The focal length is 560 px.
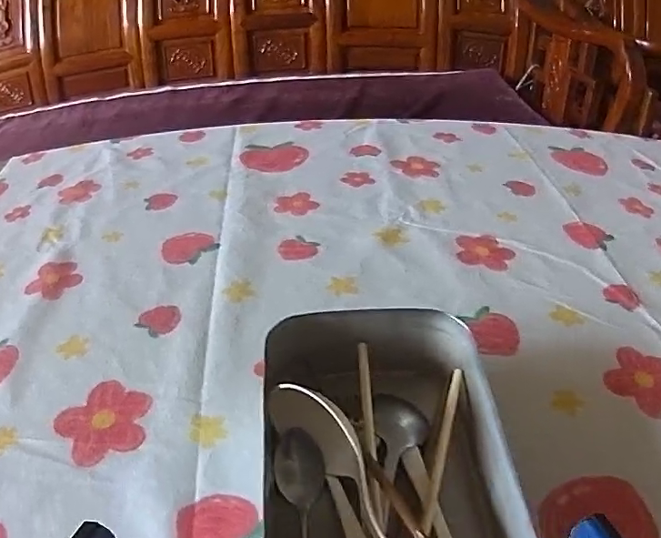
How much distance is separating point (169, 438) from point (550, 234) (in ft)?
1.288

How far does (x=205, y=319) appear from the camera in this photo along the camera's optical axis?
1.360 ft

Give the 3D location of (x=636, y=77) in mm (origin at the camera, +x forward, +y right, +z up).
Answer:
(779, 488, 332)

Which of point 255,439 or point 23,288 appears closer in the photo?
point 255,439

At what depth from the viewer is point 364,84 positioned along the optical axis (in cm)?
119.0

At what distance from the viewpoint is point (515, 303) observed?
42.9cm

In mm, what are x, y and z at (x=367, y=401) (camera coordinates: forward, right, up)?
(316, 22, -76)

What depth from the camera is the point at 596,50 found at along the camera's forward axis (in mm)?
901

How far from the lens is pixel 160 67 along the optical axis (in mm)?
1269

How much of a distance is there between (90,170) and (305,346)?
17.33 inches

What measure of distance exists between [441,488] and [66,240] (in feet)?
1.376

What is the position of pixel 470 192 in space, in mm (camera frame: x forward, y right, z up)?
(574, 146, 83)

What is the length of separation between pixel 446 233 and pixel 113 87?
1.083m

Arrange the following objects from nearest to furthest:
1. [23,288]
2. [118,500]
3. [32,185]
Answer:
[118,500], [23,288], [32,185]

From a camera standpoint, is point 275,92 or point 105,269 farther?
point 275,92

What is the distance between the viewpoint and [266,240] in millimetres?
497

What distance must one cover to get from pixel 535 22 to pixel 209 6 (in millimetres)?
744

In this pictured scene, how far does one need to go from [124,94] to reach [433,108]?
0.704m

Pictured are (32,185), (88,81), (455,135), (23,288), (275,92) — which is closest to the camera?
(23,288)

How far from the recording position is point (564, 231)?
0.519 m

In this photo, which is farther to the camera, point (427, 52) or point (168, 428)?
point (427, 52)

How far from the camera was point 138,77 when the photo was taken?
126.5cm

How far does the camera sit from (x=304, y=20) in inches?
48.84
